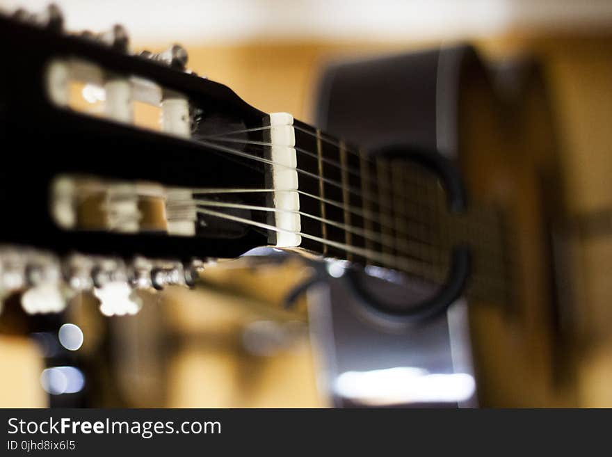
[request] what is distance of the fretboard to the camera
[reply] 50 centimetres
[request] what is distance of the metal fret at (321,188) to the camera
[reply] 41 centimetres
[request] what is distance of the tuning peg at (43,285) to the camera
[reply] 32 centimetres
